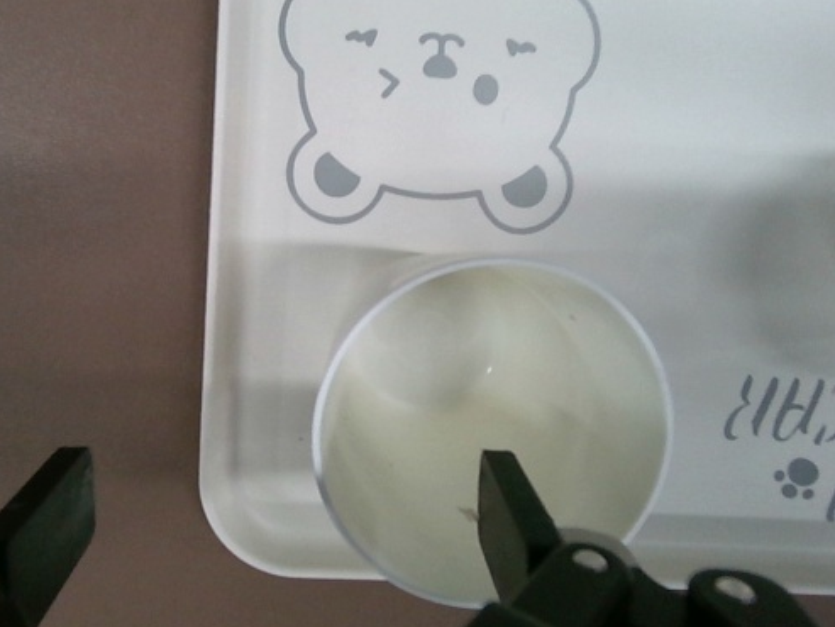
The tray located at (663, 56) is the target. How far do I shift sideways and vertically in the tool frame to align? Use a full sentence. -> To center the tray located at (663, 56) on the tool axis, the gripper moves 4.7 inches right and 4.6 inches up.
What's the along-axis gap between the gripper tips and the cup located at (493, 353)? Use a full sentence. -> The axial distance from the jaws to the cup located at (493, 353) is 2.3 inches.
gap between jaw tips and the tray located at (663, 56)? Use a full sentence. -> From the end effector fingertips to the tray it is 7.0 inches.
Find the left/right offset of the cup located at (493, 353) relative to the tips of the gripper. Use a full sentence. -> For the fingers to line up with the cup located at (493, 353), the hand should shift 2.6 inches right.
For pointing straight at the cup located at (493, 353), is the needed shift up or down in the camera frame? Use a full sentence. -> For the fingers to point right at the cup located at (493, 353), the wrist-cam view says move up.
